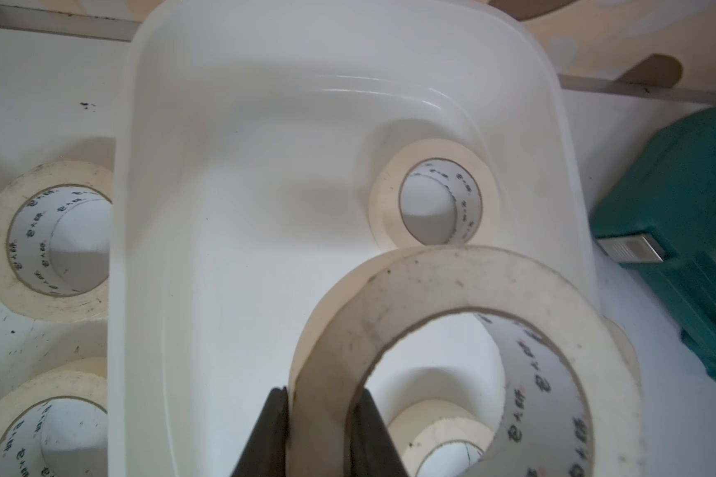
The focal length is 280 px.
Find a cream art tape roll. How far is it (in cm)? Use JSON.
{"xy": [45, 232], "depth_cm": 23.0}
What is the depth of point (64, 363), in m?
0.230
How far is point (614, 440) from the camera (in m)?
0.079
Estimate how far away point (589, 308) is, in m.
0.080
